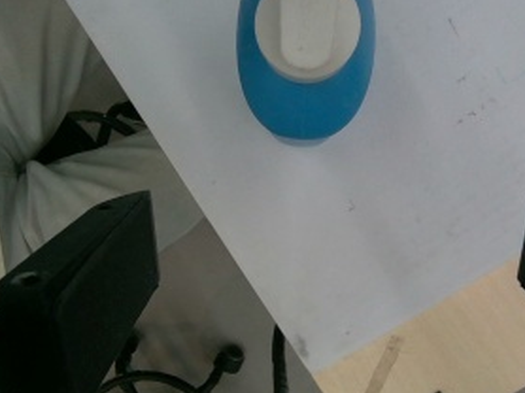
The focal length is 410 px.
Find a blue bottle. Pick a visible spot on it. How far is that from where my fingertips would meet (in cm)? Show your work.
Where the fingertips would meet: pixel (331, 208), depth ≈ 11.2 cm
Blue bottle: pixel (306, 19), depth ≈ 11.7 cm
Ahead = object depth - fingertip depth = 11.7 - 11.2 = 0.5 cm
Right of the fingertips ≈ -0.7 cm
Down from the fingertips ≈ -5.4 cm
Distance = √(ahead² + right² + down²) = √(0.5² + (-0.7)² + (-5.4)²) = 5.5 cm
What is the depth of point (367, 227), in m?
0.32
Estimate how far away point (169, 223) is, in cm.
49.5
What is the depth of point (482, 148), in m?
0.31
